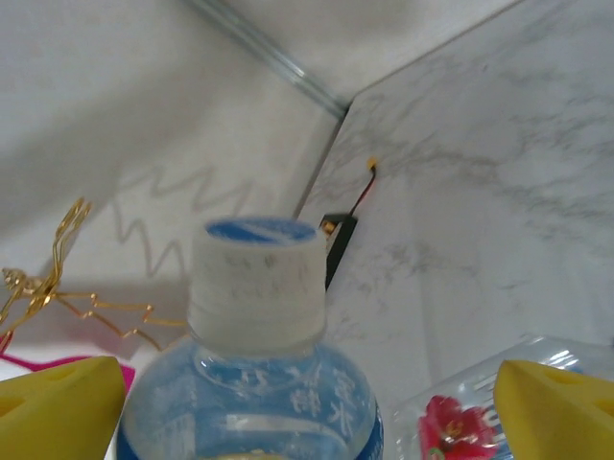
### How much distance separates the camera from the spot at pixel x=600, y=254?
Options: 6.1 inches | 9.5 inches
9.5 inches

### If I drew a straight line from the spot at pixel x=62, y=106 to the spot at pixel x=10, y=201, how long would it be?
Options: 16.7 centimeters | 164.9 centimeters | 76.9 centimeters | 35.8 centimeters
16.7 centimeters

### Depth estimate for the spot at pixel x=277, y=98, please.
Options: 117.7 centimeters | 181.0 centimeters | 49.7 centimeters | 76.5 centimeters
76.5 centimeters

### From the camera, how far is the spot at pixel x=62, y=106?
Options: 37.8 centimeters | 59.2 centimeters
59.2 centimeters

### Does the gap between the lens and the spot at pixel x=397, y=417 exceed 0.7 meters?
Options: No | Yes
No

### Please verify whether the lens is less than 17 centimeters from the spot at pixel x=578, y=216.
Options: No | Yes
No

